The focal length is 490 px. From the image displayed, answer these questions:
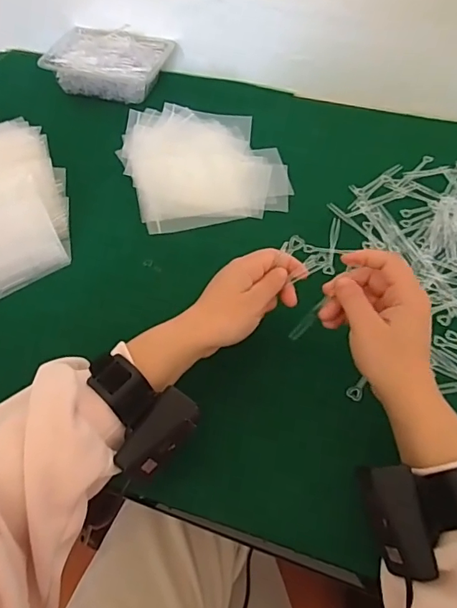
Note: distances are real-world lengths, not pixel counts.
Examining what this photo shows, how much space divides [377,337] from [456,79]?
459mm

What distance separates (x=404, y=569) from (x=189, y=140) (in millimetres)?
483

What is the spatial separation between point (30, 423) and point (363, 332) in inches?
10.38

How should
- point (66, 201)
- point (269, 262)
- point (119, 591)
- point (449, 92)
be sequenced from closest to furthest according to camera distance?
1. point (269, 262)
2. point (119, 591)
3. point (66, 201)
4. point (449, 92)

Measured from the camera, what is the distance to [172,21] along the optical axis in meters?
0.69

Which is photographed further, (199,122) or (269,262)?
(199,122)

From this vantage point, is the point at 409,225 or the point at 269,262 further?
the point at 409,225

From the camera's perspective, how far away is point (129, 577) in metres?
0.50

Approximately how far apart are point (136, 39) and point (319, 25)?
264 millimetres

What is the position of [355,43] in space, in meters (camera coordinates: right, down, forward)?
(0.166, -0.352, 0.670)

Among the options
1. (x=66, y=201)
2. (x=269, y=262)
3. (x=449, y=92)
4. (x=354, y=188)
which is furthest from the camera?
(x=449, y=92)

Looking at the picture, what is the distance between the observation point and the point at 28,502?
0.32 m

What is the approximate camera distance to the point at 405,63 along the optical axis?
2.219ft

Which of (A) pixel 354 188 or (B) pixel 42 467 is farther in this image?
(A) pixel 354 188

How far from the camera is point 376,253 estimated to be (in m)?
0.42

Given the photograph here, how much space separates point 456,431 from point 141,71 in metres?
0.57

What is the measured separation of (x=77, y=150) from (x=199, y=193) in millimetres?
177

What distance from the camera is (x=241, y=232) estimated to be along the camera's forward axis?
57.4 centimetres

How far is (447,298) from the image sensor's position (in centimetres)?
52.9

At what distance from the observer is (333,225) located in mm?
583

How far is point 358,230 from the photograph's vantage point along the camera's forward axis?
579 millimetres

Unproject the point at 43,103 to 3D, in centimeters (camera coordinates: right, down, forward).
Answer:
(-28.3, -30.9, 69.8)

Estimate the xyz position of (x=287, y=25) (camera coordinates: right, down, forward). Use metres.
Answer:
(0.077, -0.381, 0.664)
